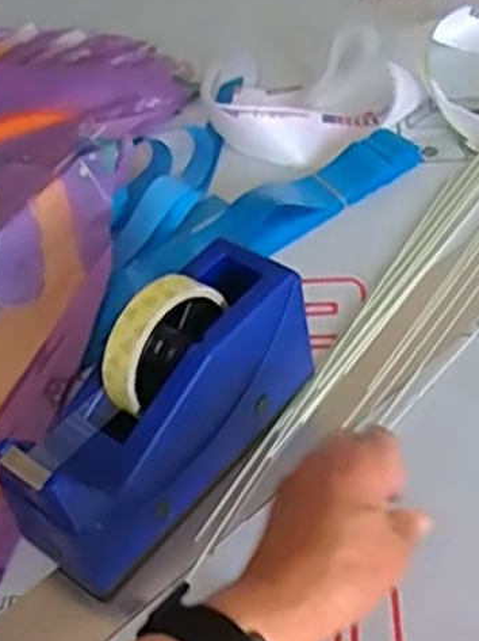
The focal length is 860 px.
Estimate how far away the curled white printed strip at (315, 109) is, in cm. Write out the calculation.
Edges: (213, 127), (412, 75)
Actual span ≈ 18.0 cm
Apparent span = √((412 - 213)² + (127 - 75)²) = 206 px
Distance = focal length × actual span / apparent span = 860 × 18.0 / 206 = 75.1 cm
